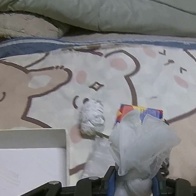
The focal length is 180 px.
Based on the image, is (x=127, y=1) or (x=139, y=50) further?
(x=127, y=1)

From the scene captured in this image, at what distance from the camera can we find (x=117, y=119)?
354 millimetres

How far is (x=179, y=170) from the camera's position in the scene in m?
0.27

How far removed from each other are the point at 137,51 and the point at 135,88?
13.9cm

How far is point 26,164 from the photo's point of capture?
29.8 cm

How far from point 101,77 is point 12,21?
15.83 inches

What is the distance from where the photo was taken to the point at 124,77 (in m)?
0.46

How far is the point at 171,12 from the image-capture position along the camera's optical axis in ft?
2.15

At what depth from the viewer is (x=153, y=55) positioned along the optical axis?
0.50 meters

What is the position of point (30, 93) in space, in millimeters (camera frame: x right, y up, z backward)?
(-171, 16, -443)

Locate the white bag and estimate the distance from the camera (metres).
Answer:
(143,142), 0.120 metres

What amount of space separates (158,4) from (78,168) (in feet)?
2.26

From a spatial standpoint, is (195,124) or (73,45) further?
(73,45)

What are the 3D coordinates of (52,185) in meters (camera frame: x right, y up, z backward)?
(-0.027, -0.047, -0.092)

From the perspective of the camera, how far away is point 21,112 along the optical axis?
401 mm

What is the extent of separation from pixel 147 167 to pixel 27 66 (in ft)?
1.58

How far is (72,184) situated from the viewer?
0.27 m

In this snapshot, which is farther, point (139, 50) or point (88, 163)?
point (139, 50)
